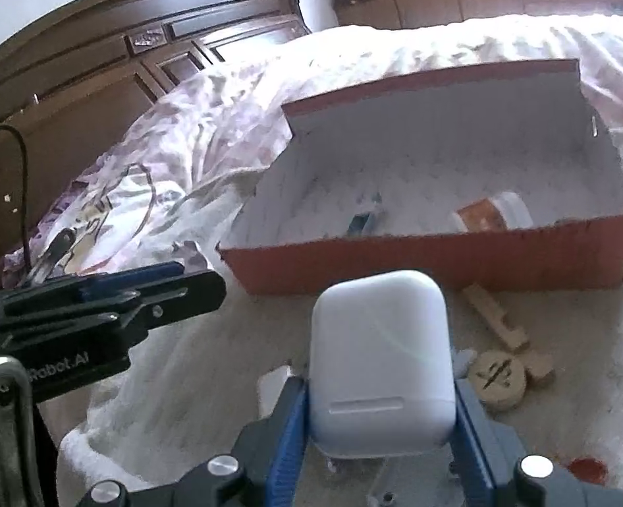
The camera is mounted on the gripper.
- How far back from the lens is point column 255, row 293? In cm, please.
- Somewhere near 32 cm.
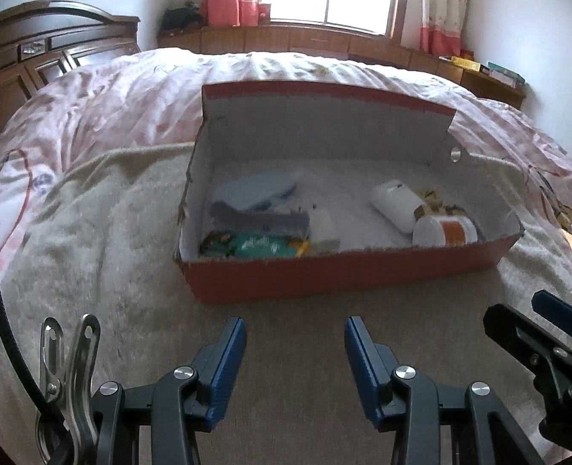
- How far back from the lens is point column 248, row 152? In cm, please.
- Somewhere near 27 cm.
